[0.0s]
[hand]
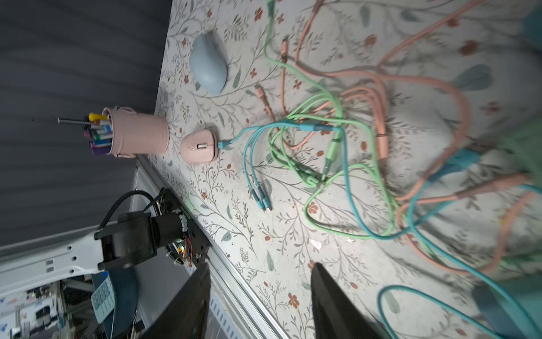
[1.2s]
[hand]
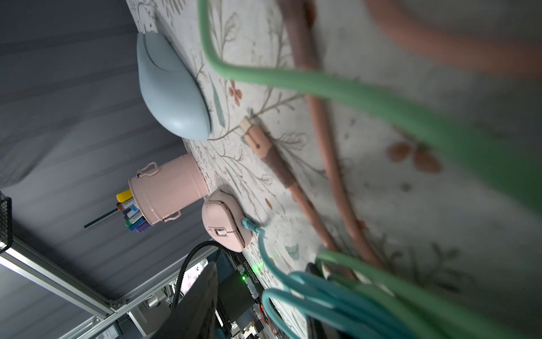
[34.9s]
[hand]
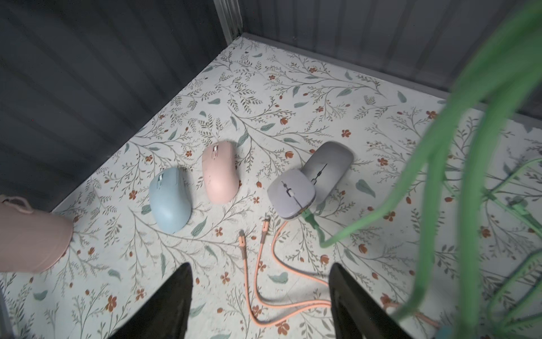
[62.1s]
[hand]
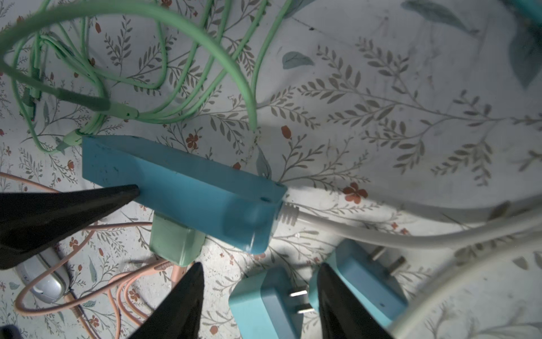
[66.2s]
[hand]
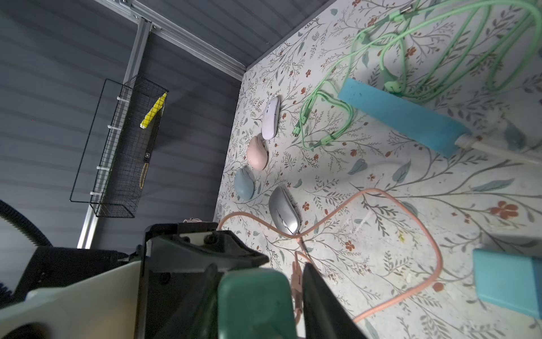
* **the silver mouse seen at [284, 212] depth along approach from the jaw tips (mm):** 252
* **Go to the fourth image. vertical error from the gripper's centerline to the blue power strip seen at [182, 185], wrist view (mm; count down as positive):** -24
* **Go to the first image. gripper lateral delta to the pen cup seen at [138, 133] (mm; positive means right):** -281
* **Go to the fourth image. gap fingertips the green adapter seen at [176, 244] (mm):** 88
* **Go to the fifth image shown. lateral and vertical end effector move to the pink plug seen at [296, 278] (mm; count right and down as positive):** (62, 247)
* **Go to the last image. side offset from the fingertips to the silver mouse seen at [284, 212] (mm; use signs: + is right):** 43
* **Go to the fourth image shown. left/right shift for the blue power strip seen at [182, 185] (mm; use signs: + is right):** -52
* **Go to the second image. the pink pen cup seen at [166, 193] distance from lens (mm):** 340
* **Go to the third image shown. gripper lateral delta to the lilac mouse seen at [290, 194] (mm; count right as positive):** 38
